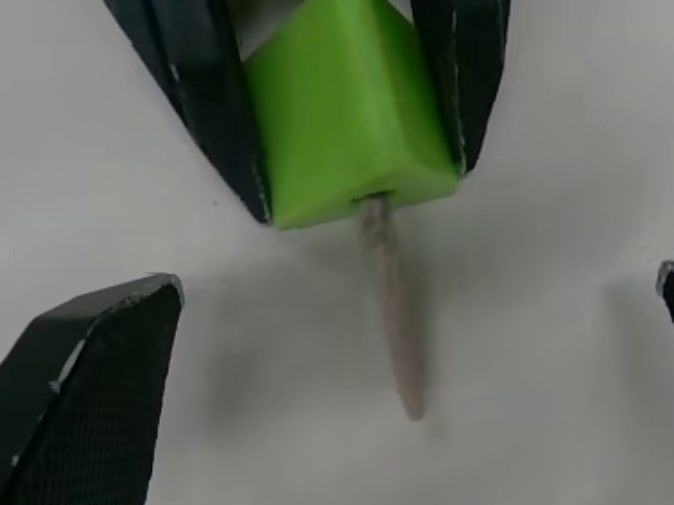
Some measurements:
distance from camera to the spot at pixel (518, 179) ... 5 inches
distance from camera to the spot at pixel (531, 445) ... 4 inches
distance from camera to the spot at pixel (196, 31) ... 4 inches
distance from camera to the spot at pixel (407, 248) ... 5 inches
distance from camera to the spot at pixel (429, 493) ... 4 inches
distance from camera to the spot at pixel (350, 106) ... 4 inches
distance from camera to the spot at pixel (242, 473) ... 4 inches
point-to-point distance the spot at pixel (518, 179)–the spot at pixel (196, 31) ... 2 inches
